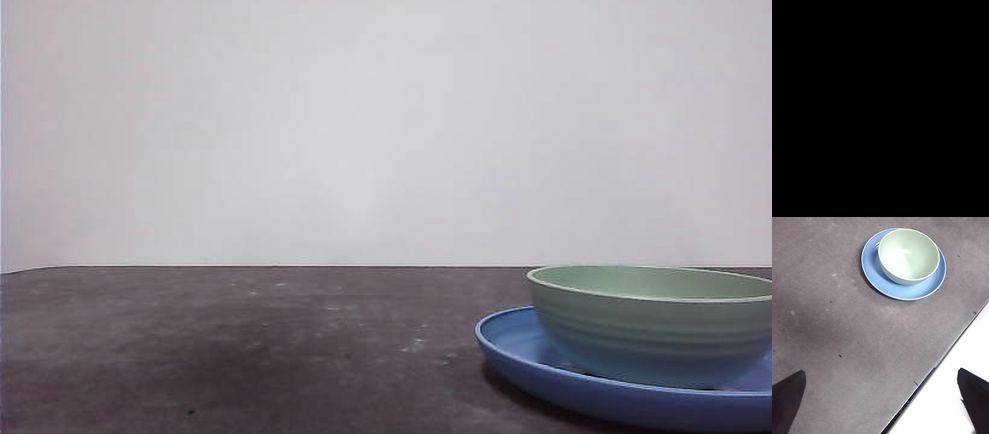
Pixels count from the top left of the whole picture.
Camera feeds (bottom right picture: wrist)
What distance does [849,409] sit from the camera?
14.75 inches

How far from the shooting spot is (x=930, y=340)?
0.440 m

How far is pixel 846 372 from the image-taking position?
39.7 centimetres

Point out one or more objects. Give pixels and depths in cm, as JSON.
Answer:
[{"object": "green bowl", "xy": [908, 255], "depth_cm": 50.4}, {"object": "blue plate", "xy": [870, 267], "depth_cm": 48.0}]

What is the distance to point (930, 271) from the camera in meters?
0.453

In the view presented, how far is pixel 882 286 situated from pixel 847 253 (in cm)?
12.3

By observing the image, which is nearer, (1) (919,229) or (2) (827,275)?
(2) (827,275)

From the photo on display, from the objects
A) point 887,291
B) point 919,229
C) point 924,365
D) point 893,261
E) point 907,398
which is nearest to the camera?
point 907,398

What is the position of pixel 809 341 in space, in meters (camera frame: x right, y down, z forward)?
(-0.142, 0.033, 0.412)

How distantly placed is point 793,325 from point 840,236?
0.826 ft

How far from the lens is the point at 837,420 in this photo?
1.203 feet

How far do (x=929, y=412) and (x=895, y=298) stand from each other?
23.9 centimetres

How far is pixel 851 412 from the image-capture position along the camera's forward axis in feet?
1.225

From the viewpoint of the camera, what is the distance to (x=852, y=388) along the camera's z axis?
0.388 meters

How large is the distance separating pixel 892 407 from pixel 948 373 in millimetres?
133

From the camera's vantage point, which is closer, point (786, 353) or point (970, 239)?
point (786, 353)

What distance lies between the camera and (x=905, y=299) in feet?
1.469

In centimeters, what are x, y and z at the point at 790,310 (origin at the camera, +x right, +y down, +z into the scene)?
(-18.7, -3.2, 43.2)
